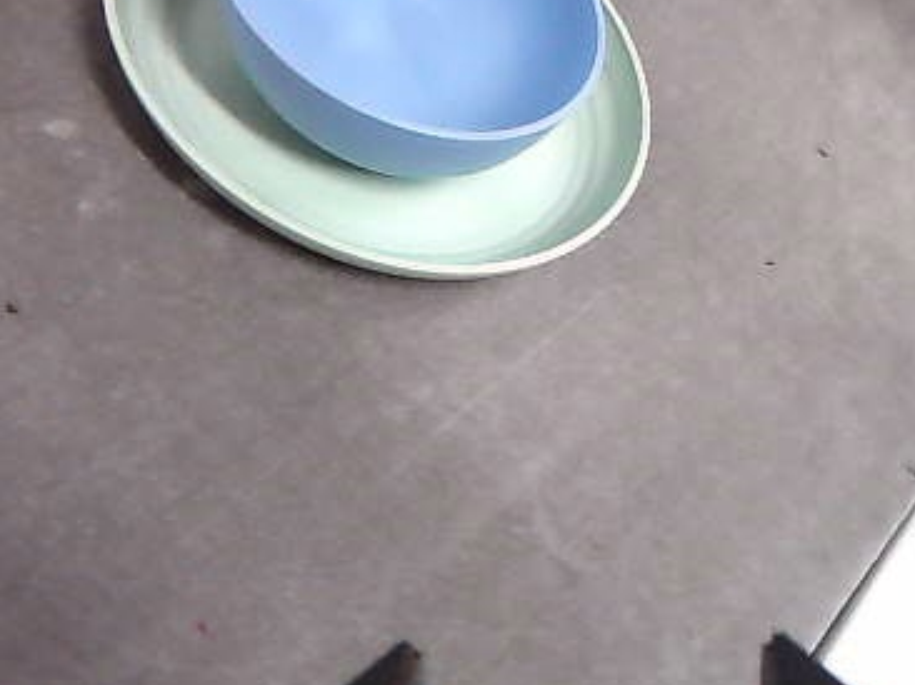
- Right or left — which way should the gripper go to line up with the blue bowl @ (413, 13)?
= left
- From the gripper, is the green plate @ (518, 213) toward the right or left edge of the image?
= left
